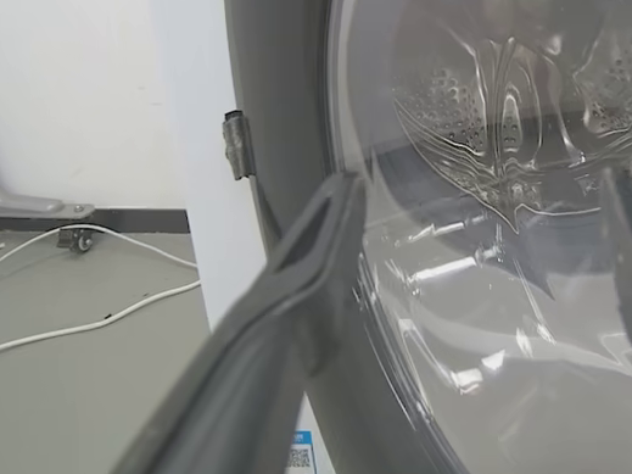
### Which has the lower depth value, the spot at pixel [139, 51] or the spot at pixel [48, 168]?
The spot at pixel [139, 51]

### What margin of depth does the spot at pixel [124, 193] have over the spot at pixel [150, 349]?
0.28 meters

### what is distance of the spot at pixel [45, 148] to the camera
1.27 meters

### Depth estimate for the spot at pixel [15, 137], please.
1.27 meters

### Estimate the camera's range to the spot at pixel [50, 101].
1.22 meters

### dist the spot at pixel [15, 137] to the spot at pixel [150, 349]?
0.53 meters

